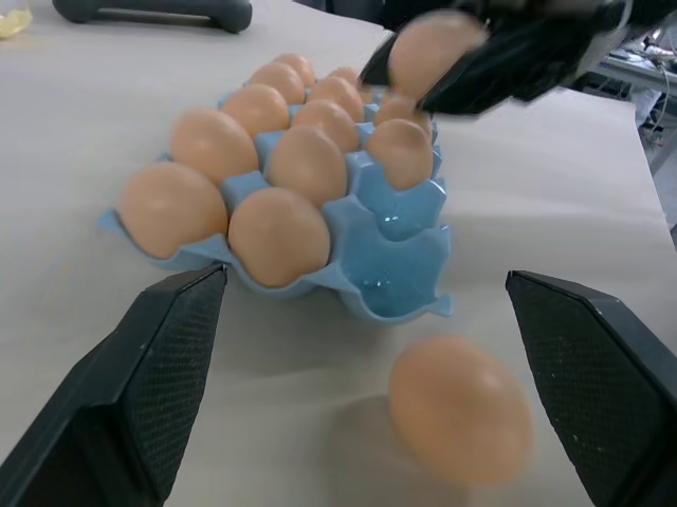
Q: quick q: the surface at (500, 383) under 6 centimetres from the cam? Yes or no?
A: no
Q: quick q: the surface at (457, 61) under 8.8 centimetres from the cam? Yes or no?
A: no
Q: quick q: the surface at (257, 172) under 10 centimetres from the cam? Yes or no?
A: no
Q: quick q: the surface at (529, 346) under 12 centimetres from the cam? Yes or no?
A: yes
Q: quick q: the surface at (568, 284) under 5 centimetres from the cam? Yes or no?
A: no
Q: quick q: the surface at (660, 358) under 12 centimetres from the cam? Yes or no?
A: yes
